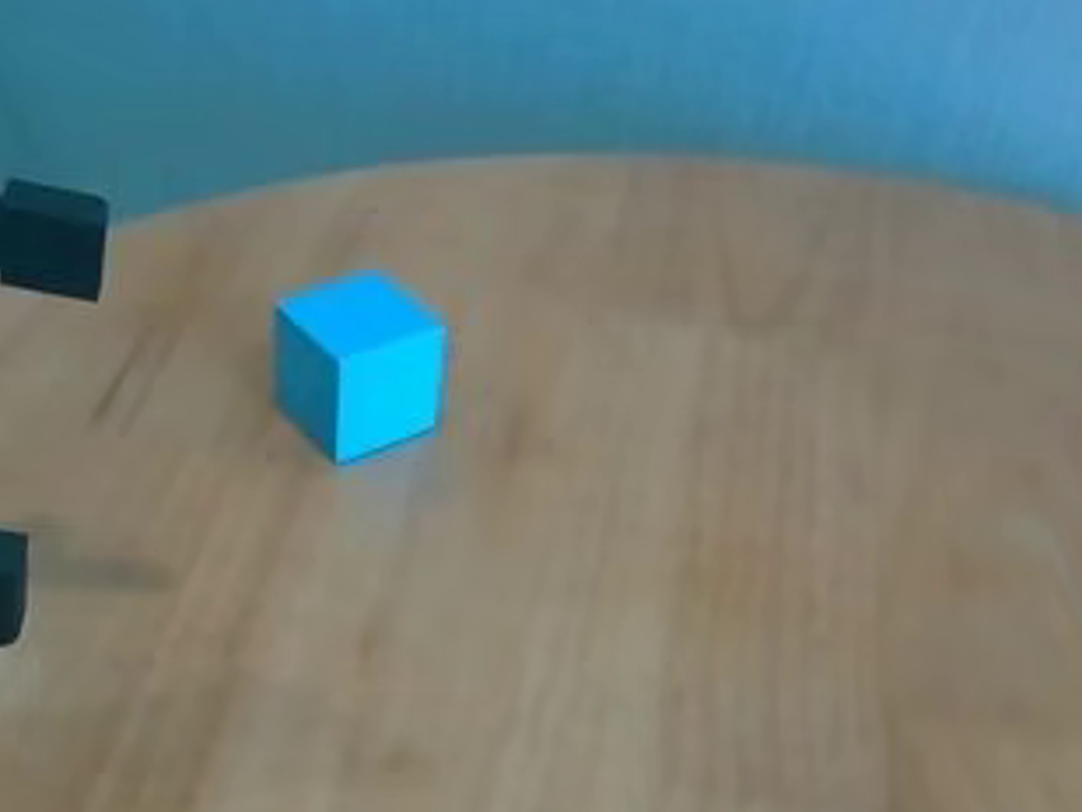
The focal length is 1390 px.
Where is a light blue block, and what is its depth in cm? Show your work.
Location: (358, 341)
Edges: (360, 274), (360, 456)
Size in the image = 456 - 274 = 182 px
Physical size: about 4.5 cm
Depth = focal length * physical size / size in the image = 1390 * 4.5 / 182 = 34.4 cm
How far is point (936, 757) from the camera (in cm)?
28.2
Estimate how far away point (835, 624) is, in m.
0.309
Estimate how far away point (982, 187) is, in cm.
48.2
